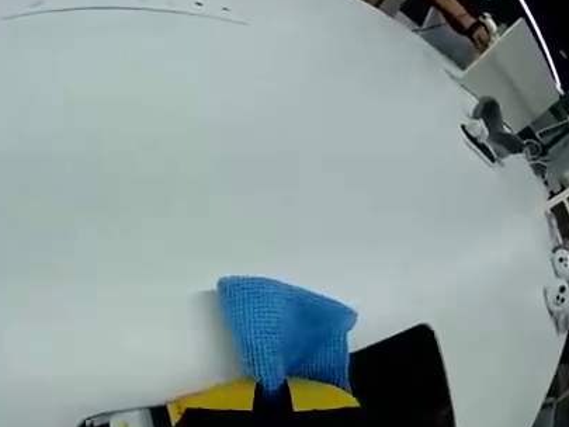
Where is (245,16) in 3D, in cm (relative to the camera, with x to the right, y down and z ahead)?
(-4.6, -26.6, 33.1)

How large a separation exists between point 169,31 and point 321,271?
27.0cm

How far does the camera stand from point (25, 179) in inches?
4.79

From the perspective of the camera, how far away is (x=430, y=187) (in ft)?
0.991

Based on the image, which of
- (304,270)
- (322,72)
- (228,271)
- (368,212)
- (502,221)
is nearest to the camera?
(228,271)

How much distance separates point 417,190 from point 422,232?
53mm

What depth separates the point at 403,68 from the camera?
526 millimetres

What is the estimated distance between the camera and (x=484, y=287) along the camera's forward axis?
270mm

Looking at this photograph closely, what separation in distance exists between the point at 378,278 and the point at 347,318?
0.075 meters

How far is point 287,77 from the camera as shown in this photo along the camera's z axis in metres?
0.277

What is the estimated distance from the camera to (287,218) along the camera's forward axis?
18.6 centimetres

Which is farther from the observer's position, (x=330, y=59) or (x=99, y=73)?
(x=330, y=59)

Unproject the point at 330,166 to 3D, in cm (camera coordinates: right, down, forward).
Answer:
(3.7, -3.8, 23.2)

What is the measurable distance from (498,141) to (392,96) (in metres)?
0.369

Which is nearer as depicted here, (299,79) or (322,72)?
(299,79)

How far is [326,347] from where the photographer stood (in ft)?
0.400

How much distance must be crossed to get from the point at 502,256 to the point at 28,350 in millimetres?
496

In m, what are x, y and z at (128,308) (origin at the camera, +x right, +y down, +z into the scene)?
(-0.072, 0.042, 0.119)

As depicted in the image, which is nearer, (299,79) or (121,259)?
(121,259)

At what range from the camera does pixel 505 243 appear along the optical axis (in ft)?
1.198

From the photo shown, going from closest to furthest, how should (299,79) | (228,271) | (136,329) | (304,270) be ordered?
(136,329) < (228,271) < (304,270) < (299,79)

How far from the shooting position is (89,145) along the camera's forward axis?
15.0 cm

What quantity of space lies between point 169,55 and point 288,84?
0.376ft
